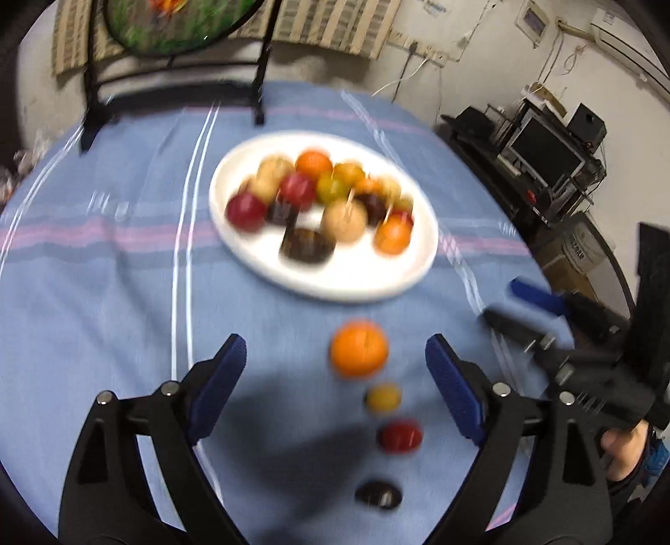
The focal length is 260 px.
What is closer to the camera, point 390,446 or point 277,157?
point 390,446

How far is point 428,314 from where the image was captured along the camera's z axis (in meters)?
0.25

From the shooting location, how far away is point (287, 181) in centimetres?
24.4

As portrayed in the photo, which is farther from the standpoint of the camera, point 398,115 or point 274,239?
point 398,115

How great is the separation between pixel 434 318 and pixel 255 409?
187 mm

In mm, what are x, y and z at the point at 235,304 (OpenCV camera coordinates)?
(-82, 32, 201)

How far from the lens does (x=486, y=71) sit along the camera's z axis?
0.92m

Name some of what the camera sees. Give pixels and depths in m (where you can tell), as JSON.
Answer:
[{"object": "red fruit", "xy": [399, 436], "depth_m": 0.149}, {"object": "monitor", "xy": [544, 154]}, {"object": "small yellow fruit", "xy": [383, 398], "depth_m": 0.169}, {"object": "dark fruit", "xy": [379, 494]}, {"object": "black stand", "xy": [176, 25]}, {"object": "white plate", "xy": [356, 278], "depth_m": 0.244}]

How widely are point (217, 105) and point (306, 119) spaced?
19.0cm

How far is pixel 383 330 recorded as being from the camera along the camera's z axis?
0.731 ft

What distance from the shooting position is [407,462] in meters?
0.15

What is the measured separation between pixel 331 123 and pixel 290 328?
38.7 cm

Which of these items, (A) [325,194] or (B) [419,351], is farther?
(A) [325,194]

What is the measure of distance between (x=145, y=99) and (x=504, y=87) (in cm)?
169.7

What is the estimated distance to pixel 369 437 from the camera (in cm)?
16.4

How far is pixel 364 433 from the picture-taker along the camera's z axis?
16.5cm

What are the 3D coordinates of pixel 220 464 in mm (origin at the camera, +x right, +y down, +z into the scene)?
(-77, 135, 123)

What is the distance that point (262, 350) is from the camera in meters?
0.19
